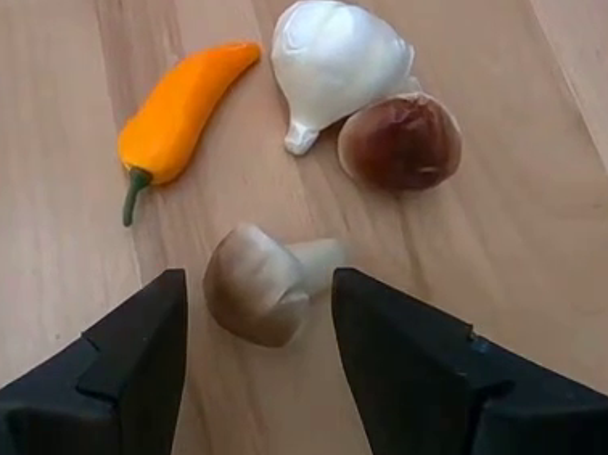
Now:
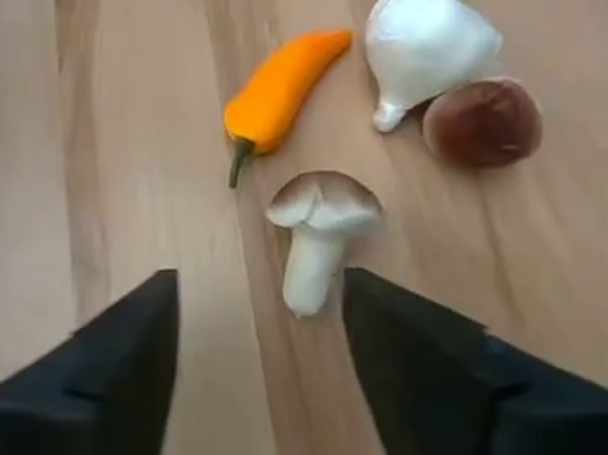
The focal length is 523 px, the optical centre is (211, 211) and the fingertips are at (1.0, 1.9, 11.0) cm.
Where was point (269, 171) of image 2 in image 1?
[171, 203]
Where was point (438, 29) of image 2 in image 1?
[347, 44]
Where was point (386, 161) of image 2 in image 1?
[301, 187]
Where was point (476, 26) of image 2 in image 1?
[388, 40]
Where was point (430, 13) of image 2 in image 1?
[338, 27]
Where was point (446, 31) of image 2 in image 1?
[356, 46]
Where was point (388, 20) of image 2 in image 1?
[294, 34]
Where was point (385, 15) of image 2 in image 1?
[290, 28]
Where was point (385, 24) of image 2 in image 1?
[291, 39]
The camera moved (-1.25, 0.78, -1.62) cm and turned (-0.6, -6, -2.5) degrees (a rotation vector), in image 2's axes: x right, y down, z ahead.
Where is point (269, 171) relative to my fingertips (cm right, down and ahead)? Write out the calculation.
In image 1: (171, 203)
Lens distortion: small
Without the rotation = (171, 203) rotated by (0.6, 6, 2.5) degrees = (226, 197)
Disparity in x = 226 - 269 = -43 px
Pixels from centre = 226 - 211 = 15 px
Depth = (focal length * move right - pixels from centre * move ahead) / disparity = (523 * (-1.25) - 15 * (-1.62)) / (-43) = (-653.75 - (-24.3)) / (-43) = -629.45 / (-43) = 14.6 cm
Right of the camera = (x - centre x) * depth / focal length = (269 - 211) * 14.6 / 523 = 1.6 cm
Down from the camera = (y - centre y) * depth / focal length = (171 - 211) * 14.6 / 523 = -1.1 cm
From the fingertips = (right, down, depth) - fingertips = (1.6, -1.1, 14.6) - (1.0, 1.9, 11.0) = (0.6, -3.0, 3.6) cm
Between the fingers? no
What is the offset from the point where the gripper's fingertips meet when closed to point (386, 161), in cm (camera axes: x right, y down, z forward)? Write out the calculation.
In image 1: (301, 187)
Lens distortion: small
Without the rotation = (301, 187) rotated by (0.6, 6, 2.5) degrees = (360, 186)
Disparity in x = 360 - 386 = -26 px
Pixels from centre = 360 - 211 = 149 px
Depth = (focal length * move right - pixels from centre * move ahead) / disparity = (523 * (-1.25) - 149 * (-1.62)) / (-26) = (-653.75 - (-241.38)) / (-26) = -412.37 / (-26) = 15.9 cm
Right of the camera = (x - centre x) * depth / focal length = (386 - 211) * 15.9 / 523 = 5.3 cm
Down from the camera = (y - centre y) * depth / focal length = (161 - 211) * 15.9 / 523 = -1.5 cm
From the fingertips = (right, down, depth) - fingertips = (5.3, -1.5, 15.9) - (1.0, 1.9, 11.0) = (4.3, -3.4, 4.9) cm
Between the fingers? no
